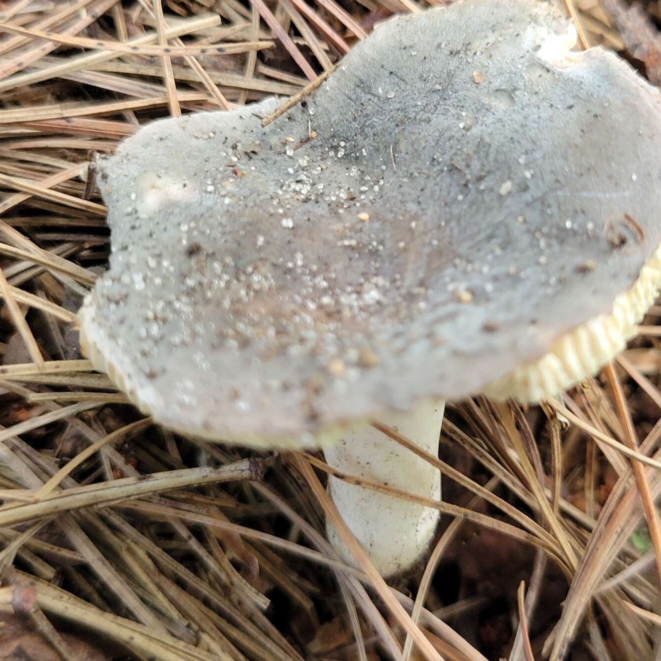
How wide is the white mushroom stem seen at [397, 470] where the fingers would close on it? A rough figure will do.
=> 16 mm
